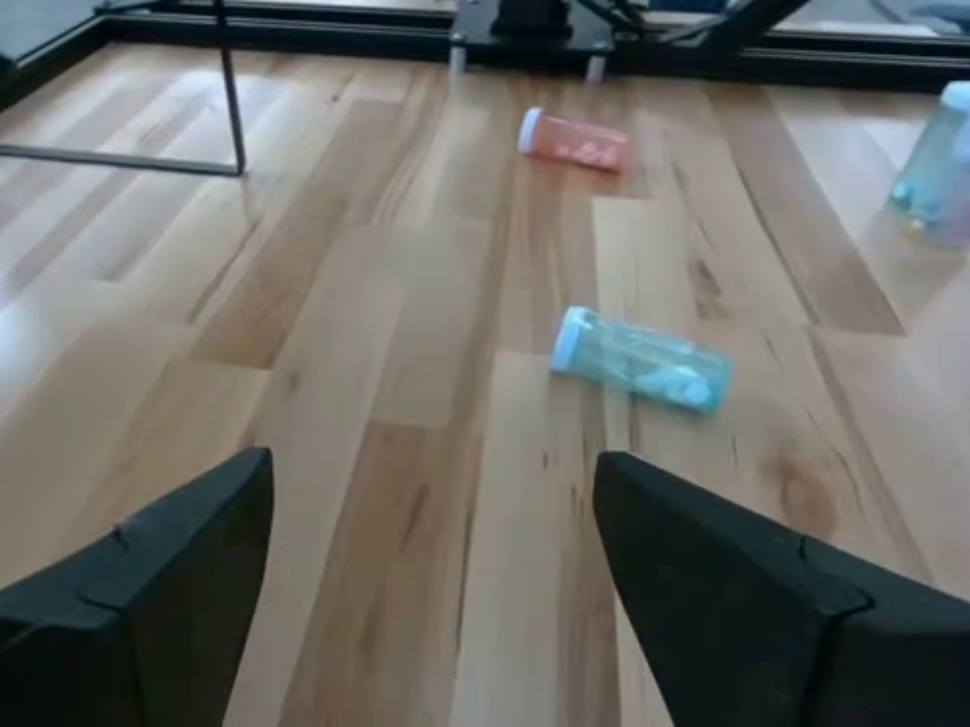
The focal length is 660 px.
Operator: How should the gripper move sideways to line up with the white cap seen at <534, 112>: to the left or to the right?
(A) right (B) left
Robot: (A)
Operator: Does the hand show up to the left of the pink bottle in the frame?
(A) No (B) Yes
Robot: (B)
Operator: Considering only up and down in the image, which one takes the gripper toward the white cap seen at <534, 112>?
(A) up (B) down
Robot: (A)
